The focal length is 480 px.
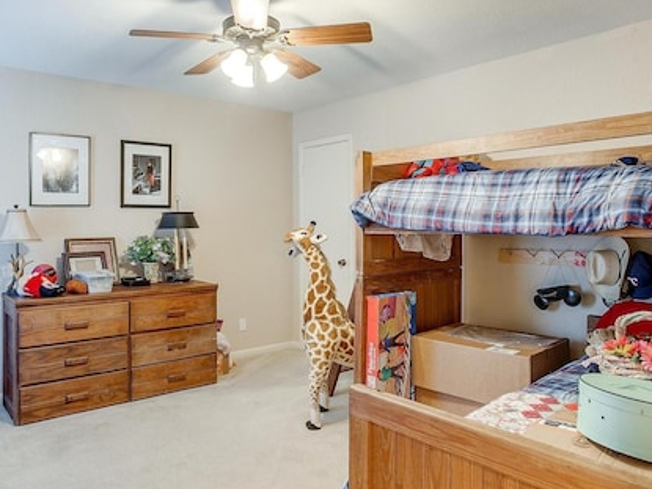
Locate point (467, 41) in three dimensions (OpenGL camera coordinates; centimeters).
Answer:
(85, 125, -311)

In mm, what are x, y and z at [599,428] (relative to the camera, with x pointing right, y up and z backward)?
(763, -520, -1500)

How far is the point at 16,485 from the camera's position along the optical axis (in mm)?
2268

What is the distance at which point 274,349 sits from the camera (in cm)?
492

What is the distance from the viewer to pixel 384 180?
101 inches

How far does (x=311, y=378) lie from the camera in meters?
3.21

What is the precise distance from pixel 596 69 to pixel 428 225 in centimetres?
175

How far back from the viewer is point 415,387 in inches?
115

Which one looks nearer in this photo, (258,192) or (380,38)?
(380,38)

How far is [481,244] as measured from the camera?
140 inches

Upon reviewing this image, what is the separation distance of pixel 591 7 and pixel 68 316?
3572 millimetres

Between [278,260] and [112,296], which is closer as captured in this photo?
[112,296]

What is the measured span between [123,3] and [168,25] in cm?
31

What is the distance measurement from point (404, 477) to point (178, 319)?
2.60 m

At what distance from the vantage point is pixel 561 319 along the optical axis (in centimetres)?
330

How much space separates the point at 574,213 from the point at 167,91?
3370 millimetres

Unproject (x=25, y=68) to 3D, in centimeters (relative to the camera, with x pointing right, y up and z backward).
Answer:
(-219, 129, -326)

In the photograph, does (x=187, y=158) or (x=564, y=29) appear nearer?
(x=564, y=29)

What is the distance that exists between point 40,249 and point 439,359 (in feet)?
9.62

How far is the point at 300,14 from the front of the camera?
2.56 m

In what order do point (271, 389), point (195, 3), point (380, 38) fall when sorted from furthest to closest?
point (271, 389), point (380, 38), point (195, 3)

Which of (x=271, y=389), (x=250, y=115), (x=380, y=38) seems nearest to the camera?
(x=380, y=38)

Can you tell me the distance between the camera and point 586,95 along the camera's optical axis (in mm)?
3141
